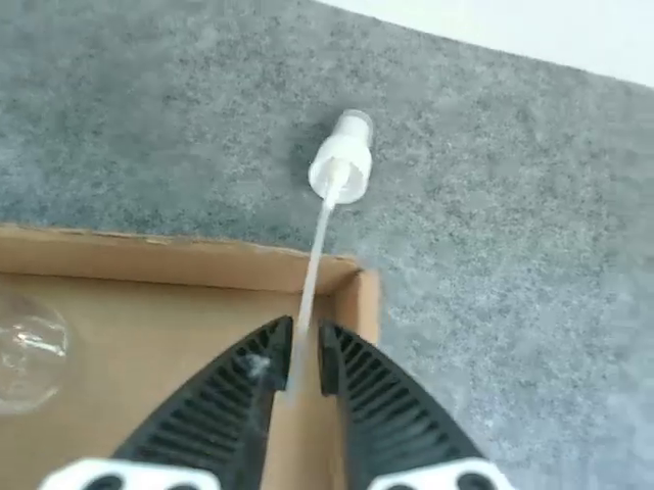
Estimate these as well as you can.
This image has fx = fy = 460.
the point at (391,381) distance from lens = 10.2 centimetres
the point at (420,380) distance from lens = 18.1 centimetres
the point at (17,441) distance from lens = 16.1 centimetres
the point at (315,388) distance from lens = 17.7 centimetres
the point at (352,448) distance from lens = 8.4 centimetres
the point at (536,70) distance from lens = 23.5 centimetres
